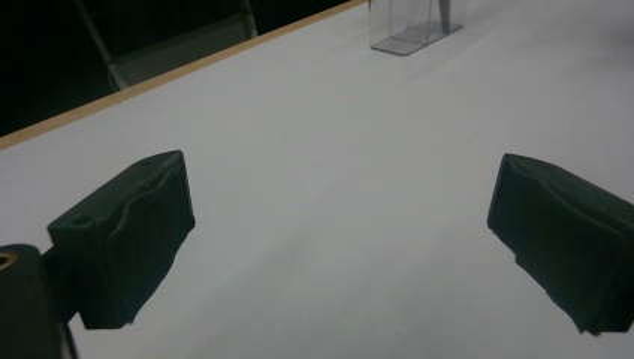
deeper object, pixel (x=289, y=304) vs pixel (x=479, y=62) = pixel (x=479, y=62)
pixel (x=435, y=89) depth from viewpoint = 31cm
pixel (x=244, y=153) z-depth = 27cm
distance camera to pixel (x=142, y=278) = 7cm
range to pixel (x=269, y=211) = 21cm
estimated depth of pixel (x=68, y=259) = 6cm
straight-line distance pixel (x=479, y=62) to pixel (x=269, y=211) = 29cm
